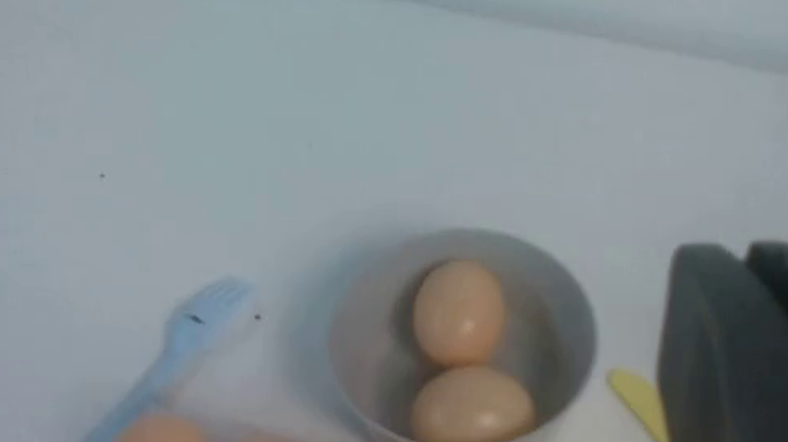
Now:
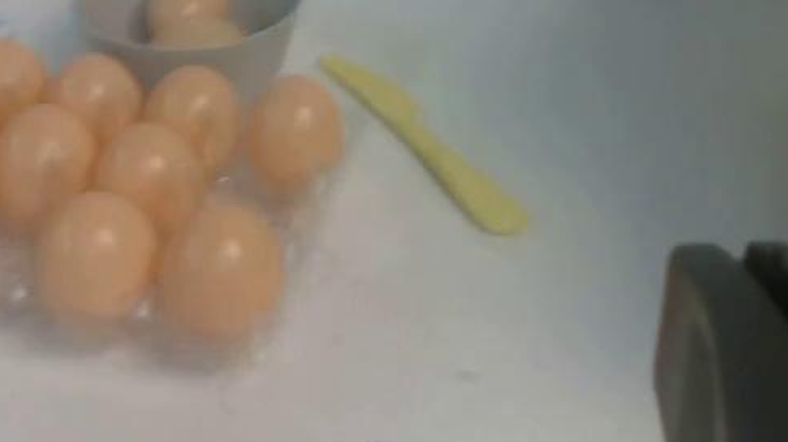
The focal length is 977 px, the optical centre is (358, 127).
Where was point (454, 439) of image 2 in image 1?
out of view
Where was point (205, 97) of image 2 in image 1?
out of view
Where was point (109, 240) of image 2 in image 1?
out of view
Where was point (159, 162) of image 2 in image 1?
out of view
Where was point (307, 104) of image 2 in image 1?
out of view
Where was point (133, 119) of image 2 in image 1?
out of view
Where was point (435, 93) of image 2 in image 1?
out of view
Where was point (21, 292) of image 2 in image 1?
out of view
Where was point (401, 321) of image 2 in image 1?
out of view
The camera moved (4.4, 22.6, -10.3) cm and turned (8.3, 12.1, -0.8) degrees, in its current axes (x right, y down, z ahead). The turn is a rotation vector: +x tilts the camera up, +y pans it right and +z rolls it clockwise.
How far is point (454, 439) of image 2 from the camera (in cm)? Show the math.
Match in image 1: out of view, so can't triangulate
Depth by eye ≈ 34.6 cm
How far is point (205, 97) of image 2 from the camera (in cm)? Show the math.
Match in image 1: out of view, so can't triangulate
Depth by eye ≈ 42.5 cm
